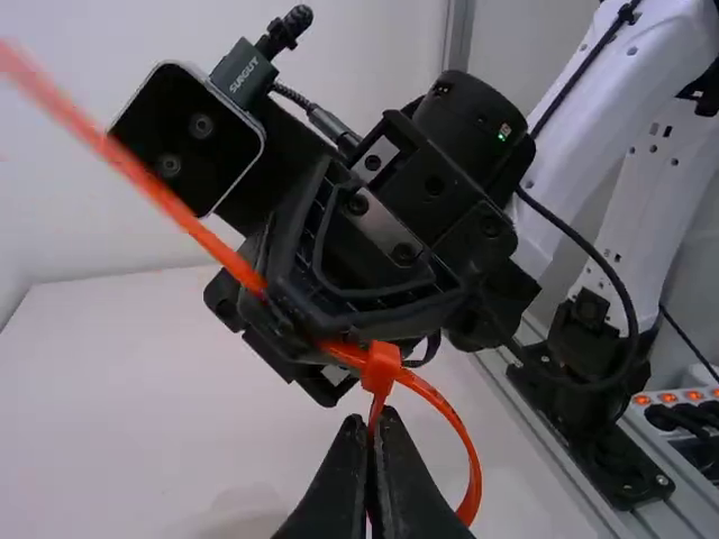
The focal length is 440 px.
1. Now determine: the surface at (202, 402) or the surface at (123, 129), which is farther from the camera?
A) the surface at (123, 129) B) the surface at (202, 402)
B
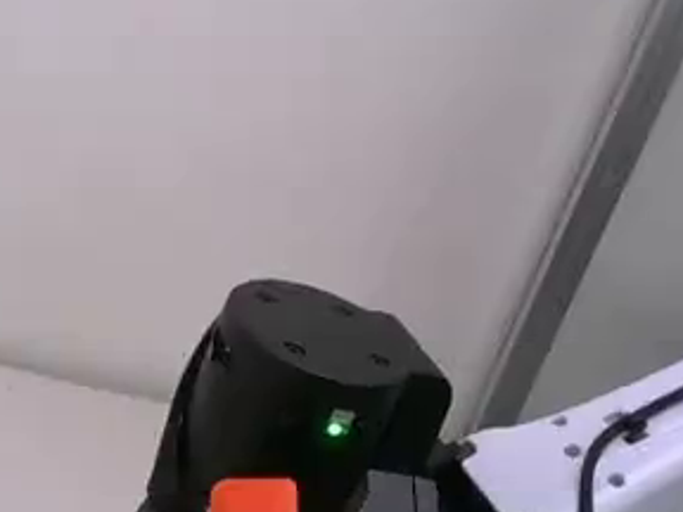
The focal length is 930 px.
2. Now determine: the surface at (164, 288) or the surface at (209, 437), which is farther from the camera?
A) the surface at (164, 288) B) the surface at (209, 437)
A
